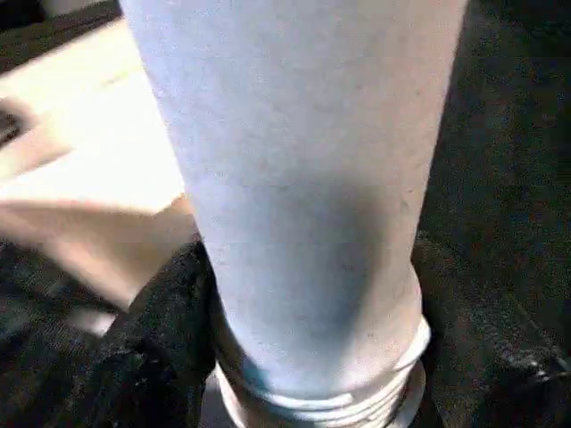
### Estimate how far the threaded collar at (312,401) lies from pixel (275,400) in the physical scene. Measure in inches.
0.3 inches

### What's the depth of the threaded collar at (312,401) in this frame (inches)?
2.9 inches

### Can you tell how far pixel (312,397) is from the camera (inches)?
2.9 inches

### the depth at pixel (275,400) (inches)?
3.0 inches

